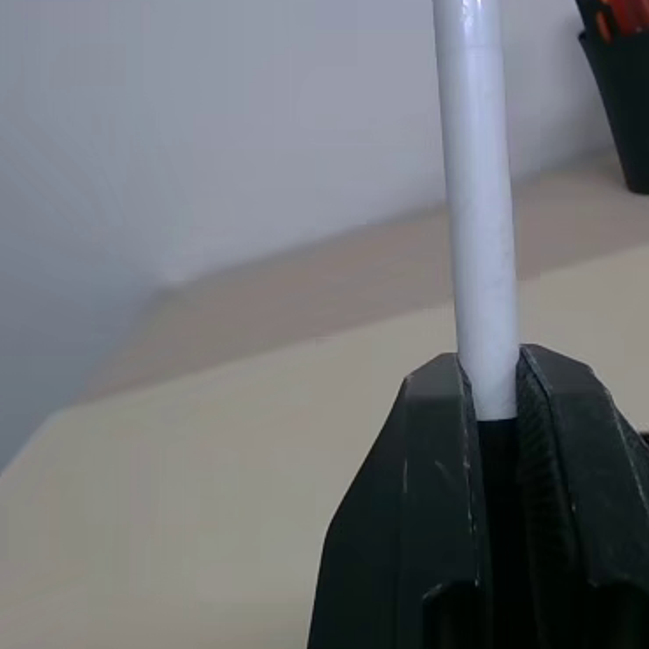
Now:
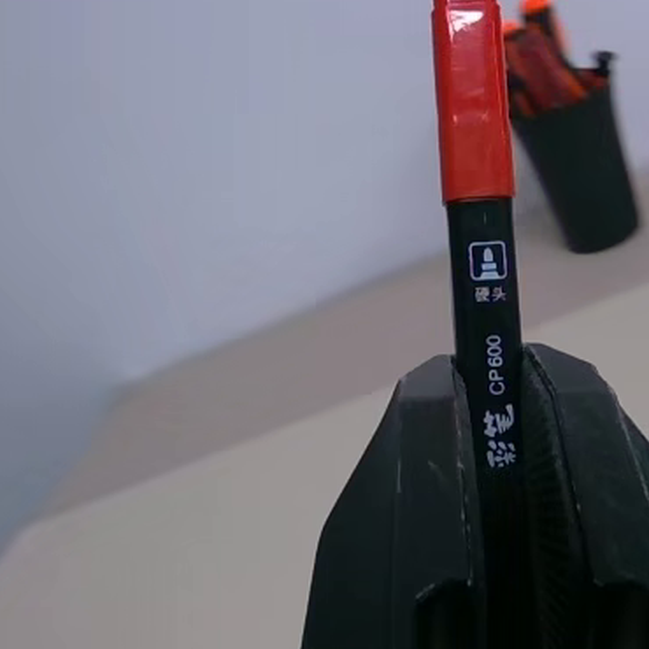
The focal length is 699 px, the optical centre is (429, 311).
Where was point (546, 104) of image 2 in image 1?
[626, 29]
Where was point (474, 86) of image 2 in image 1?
moved
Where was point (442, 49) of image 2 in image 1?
moved
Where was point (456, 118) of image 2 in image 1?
moved
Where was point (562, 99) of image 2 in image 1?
[645, 24]
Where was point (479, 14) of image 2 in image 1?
moved
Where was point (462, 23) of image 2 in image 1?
moved
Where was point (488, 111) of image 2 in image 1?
moved
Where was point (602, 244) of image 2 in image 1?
out of view
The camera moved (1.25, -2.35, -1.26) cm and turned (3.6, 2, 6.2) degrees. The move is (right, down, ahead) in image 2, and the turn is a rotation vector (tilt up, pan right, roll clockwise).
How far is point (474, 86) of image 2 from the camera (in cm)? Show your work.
Match in image 1: it moved, so can't triangulate
Estimated depth: about 10.0 cm
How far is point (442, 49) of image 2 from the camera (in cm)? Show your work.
Match in image 1: it moved, so can't triangulate
Estimated depth: about 10.2 cm
